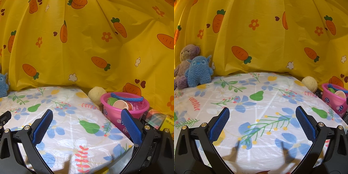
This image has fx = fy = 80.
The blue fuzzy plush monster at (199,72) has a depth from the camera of 37.7 cm.
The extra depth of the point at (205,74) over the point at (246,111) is 12.8 cm.
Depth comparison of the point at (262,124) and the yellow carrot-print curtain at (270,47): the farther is the yellow carrot-print curtain at (270,47).
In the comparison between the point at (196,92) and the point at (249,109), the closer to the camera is the point at (249,109).
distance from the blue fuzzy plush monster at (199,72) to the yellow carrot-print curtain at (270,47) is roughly 46.1 cm
